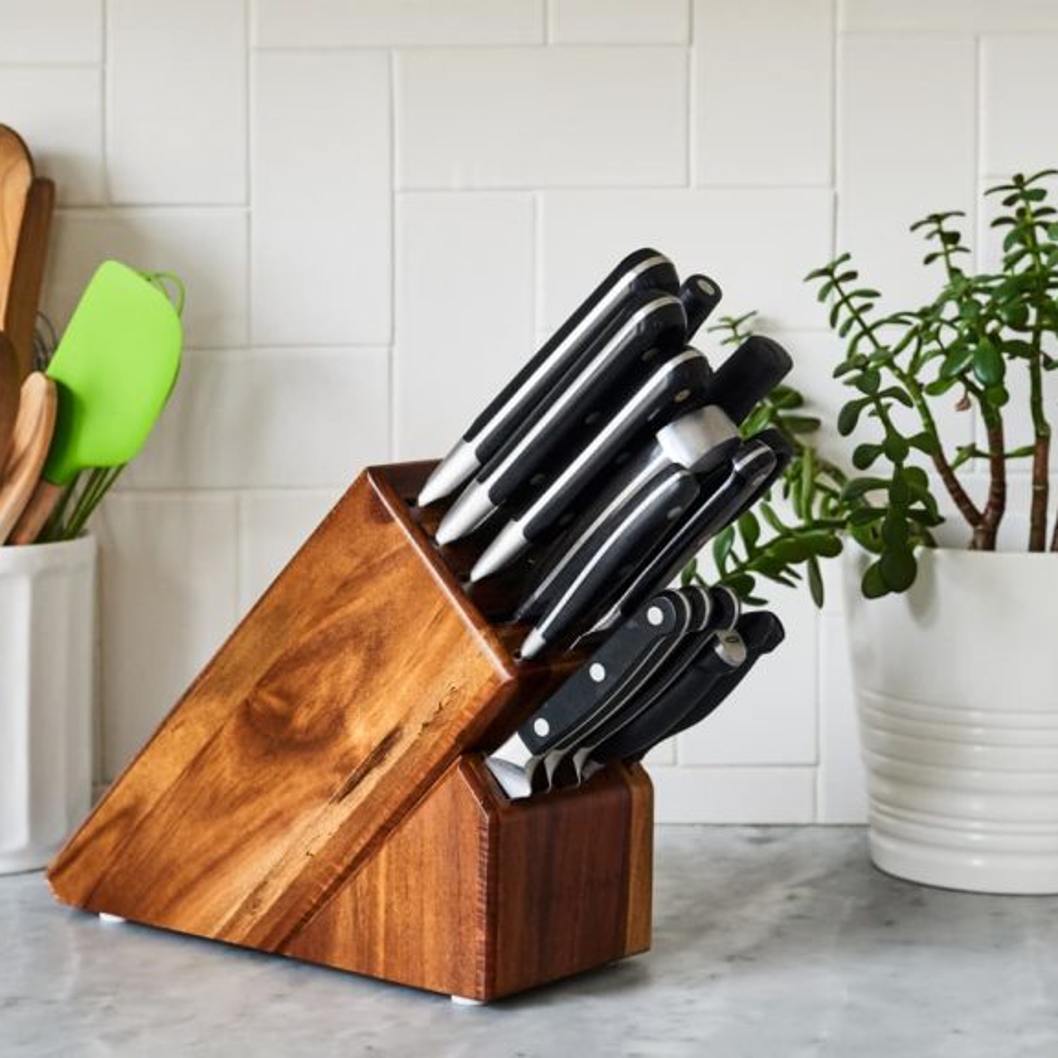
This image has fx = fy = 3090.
camera to the knife set distance pls
A: 4.0 feet B: 7.9 feet C: 2.8 feet D: 5.6 feet
A: 4.0 feet
Tell me if the green silicone spatula @ (105, 382) would slide into a 0.11 feet opening without touching the sides.
A: No B: Yes
A: No
Report the point-to-point distance between the white ceramic planter @ (1016, 711) and the green silicone spatula @ (105, 382).
A: 0.6 feet B: 1.4 feet
B: 1.4 feet
